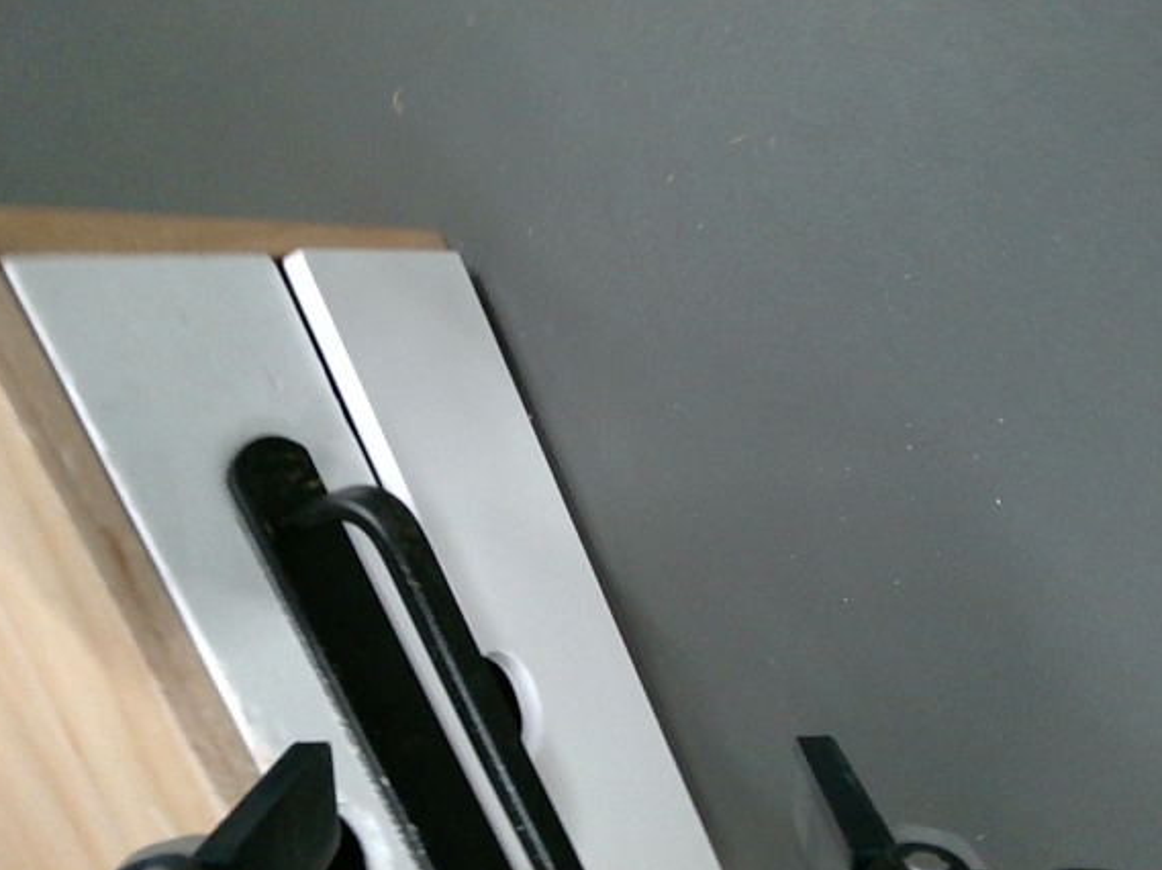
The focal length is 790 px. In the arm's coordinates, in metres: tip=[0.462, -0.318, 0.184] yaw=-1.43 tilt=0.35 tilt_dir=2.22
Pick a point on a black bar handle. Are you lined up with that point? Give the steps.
Black bar handle: pixel (425, 687)
Spot straight below the gripper: (731, 524)
Gap right in the image ~ -0.064 m
Gap up in the image ~ -0.011 m
Image right, in the arm's axes = (cos(yaw), sin(yaw)) = (cos(-1.43), sin(-1.43)) = (0.140, -0.990)
Image up, in the arm's axes = (-sin(yaw), cos(yaw)) = (0.990, 0.140)
Move = gap right * image right + gap up * image up = -0.064 * (0.140, -0.990) + (-0.011) * (0.990, 0.140) = (-0.020, 0.062) m
New position = tip + move = (0.462, -0.318) + (-0.020, 0.062) = (0.442, -0.256) m
Distance to move = sqrt((-0.020)**2 + 0.062**2) = 0.065 m
Lined up (within 0.02 m)? 0.065 >= 0.02, so no
